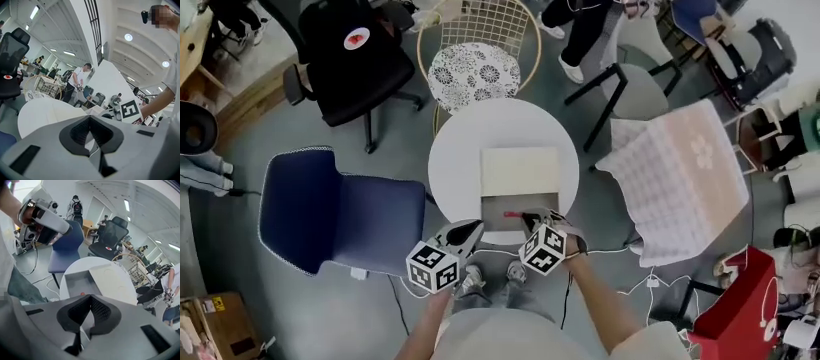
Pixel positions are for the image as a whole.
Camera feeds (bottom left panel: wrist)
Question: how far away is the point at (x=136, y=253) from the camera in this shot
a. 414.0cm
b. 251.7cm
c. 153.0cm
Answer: b.

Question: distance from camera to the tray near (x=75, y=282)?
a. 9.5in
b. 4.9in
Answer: a.

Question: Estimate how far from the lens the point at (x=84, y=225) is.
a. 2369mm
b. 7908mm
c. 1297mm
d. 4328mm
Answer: a.

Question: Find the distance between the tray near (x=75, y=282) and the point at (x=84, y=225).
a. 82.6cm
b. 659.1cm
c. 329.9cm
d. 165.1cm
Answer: c.

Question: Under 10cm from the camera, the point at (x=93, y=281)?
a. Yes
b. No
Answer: b.

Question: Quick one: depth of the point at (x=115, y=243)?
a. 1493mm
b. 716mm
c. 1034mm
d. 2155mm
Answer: c.

